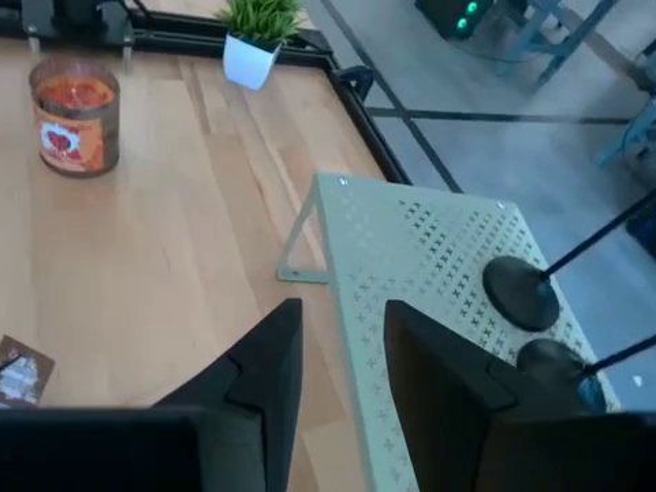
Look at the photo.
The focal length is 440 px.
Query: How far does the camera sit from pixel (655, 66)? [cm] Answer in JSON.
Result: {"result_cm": 377.5}
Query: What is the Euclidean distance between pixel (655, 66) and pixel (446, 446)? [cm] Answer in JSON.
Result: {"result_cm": 481.8}
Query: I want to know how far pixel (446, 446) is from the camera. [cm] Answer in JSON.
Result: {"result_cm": 7.3}
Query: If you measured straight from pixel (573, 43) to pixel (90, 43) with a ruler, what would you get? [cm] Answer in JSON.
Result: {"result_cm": 373.1}
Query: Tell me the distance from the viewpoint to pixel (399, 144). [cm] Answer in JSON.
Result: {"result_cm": 222.2}
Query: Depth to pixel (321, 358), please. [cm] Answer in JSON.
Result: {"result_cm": 42.4}
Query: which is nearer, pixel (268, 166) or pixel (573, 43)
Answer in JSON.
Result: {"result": "pixel (268, 166)"}
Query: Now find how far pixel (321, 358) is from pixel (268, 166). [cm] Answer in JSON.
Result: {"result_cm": 25.3}
